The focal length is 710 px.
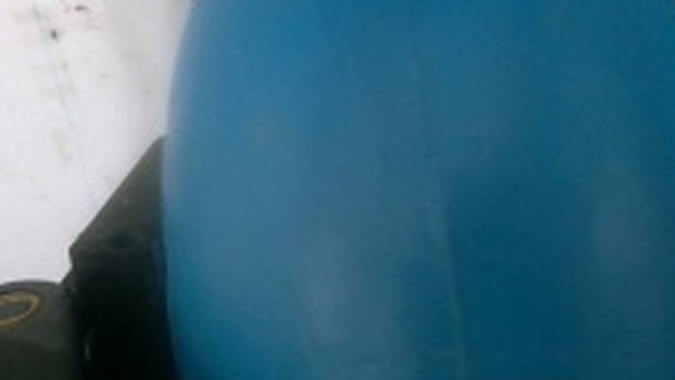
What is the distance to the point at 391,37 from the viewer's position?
7.1 centimetres

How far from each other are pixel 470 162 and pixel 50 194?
0.28m

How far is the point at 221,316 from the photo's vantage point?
0.238ft

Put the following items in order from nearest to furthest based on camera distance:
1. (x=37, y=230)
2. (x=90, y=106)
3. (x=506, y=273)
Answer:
(x=506, y=273), (x=90, y=106), (x=37, y=230)

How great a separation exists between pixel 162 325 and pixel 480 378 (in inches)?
1.43

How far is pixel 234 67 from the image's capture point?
3.04 inches

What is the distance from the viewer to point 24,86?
29.4cm

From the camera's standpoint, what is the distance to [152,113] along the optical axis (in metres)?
0.29

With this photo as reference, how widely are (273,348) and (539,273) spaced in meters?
0.03

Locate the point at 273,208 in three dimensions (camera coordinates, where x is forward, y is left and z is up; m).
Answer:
(0.072, 0.006, -0.002)

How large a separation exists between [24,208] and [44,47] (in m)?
0.08

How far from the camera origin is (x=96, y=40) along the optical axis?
0.28 m

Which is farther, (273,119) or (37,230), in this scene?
(37,230)

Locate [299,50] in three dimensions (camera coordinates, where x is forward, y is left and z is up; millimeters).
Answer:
(74, 4, 15)

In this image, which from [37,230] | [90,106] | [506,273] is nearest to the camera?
[506,273]

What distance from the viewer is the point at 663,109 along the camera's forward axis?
0.07 metres

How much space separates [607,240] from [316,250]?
1.10 inches

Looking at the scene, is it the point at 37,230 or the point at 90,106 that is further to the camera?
the point at 37,230

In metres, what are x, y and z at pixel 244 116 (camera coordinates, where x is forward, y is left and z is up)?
(0.075, 0.010, 0.008)

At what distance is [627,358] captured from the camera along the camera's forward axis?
6.6 cm

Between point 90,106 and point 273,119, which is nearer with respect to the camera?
point 273,119

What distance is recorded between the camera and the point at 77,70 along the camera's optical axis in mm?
287
